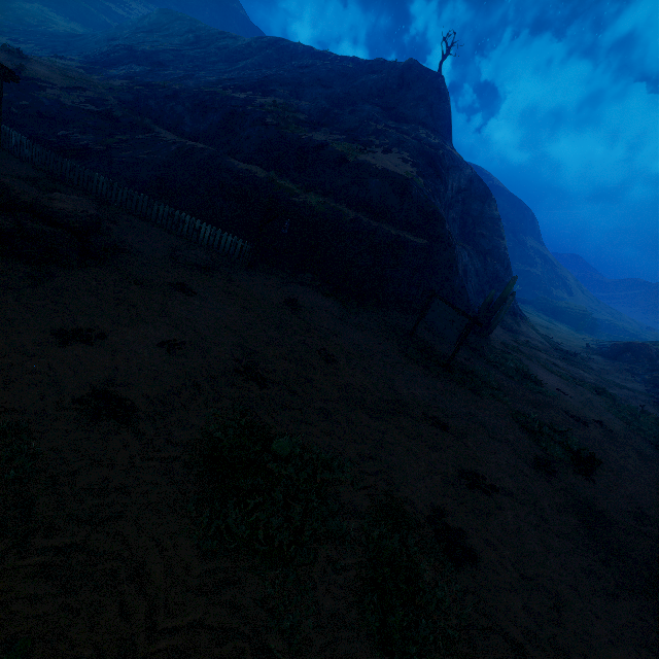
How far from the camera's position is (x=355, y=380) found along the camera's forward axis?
8.75 metres

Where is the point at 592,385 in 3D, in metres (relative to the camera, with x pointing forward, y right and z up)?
(20.45, 16.33, -3.48)

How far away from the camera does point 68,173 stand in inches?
571

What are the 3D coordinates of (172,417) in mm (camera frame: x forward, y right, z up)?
(5125, -2442, -1369)

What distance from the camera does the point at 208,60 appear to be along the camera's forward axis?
42.8 m

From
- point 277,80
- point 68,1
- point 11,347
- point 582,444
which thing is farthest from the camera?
point 68,1

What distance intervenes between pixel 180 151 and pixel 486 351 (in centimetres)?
1999

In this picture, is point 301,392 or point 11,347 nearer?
point 11,347

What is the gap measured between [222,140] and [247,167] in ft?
27.5

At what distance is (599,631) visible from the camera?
461 centimetres

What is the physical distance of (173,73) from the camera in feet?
114

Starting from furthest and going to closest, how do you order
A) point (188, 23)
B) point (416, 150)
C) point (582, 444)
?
point (188, 23) > point (416, 150) > point (582, 444)

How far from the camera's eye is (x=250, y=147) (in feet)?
71.0

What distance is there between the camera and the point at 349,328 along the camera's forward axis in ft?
40.6

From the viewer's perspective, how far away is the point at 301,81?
3462cm

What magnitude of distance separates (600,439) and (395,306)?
32.4 feet

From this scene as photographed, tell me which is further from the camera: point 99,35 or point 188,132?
point 99,35

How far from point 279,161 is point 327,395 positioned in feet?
62.0

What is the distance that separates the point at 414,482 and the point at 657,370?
36.2m

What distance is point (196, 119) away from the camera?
82.6 ft

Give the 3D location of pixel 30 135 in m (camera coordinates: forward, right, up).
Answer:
(19.08, -17.32, 11.24)

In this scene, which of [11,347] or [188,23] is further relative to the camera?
[188,23]

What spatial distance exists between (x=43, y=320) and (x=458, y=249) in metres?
26.5
